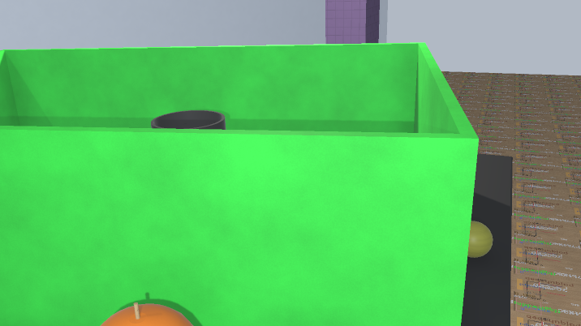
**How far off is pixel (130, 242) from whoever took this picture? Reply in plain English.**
It's roughly 35.4 cm from the lens.

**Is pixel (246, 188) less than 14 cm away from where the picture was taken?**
No

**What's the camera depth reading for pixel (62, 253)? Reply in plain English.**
Pixel (62, 253) sits about 36.6 cm away.

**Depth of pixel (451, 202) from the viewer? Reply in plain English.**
The camera is 30.7 cm from pixel (451, 202).

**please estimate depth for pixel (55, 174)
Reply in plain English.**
Approximately 34.5 cm.

